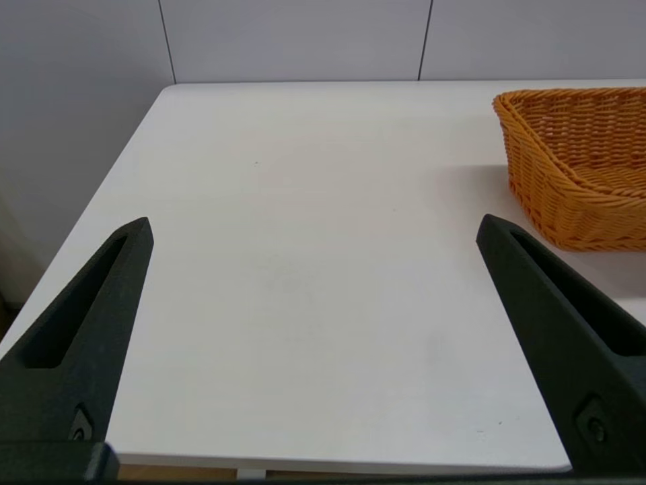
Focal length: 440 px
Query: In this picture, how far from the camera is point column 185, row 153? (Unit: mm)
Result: Roughly 522 millimeters
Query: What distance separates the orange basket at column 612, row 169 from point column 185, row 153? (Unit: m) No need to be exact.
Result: Roughly 0.50 meters
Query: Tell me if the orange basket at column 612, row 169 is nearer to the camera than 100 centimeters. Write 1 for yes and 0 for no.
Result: 1
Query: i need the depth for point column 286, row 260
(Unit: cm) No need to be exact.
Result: Roughly 40 centimeters
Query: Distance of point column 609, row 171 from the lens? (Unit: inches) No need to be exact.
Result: Roughly 20 inches
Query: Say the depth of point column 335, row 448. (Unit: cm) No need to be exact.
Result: Roughly 28 centimeters
